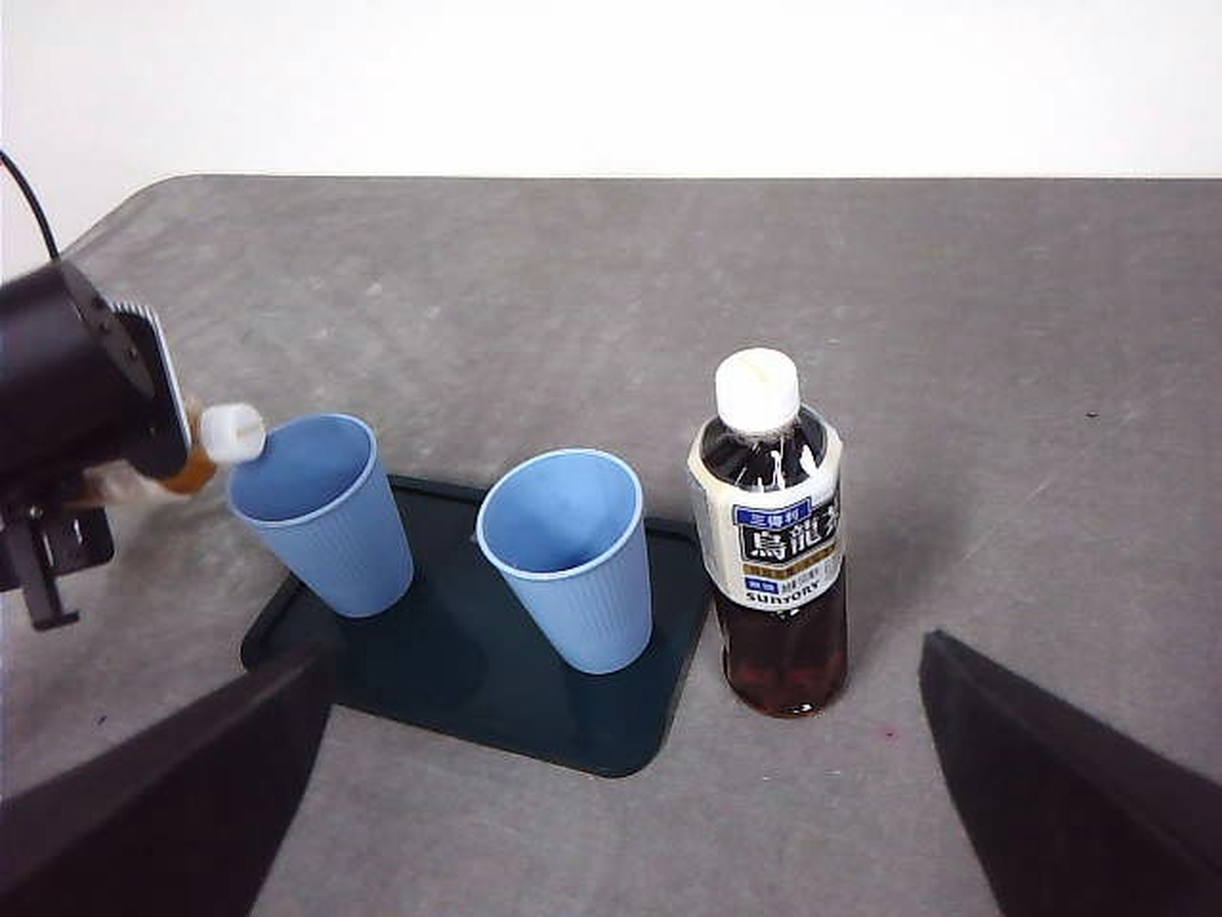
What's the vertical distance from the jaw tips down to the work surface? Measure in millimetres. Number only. 312
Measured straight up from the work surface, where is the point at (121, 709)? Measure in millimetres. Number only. 0
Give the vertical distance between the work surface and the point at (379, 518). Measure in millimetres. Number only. 72
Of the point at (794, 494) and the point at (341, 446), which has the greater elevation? point at (794, 494)
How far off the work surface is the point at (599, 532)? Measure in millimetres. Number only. 58
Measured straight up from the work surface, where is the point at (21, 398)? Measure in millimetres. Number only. 232
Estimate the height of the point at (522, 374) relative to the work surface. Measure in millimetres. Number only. 0
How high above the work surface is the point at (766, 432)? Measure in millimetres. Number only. 189
